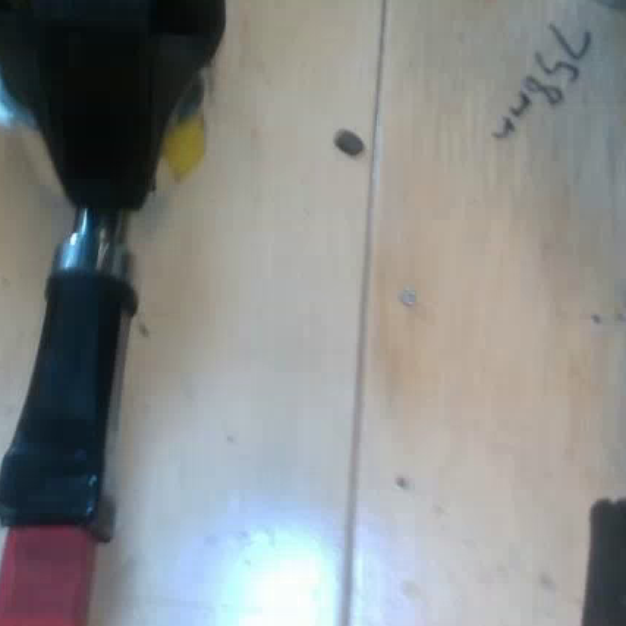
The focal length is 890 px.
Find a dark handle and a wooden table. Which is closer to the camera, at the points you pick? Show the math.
Dark handle: pixel (75, 395), depth: about 23.9 cm
Wooden table: pixel (491, 364), depth: about 32.7 cm
Compare the depths: 23.9 < 32.7
Closer: dark handle
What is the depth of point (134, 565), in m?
0.301
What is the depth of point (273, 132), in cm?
36.6
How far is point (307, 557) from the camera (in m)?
0.302
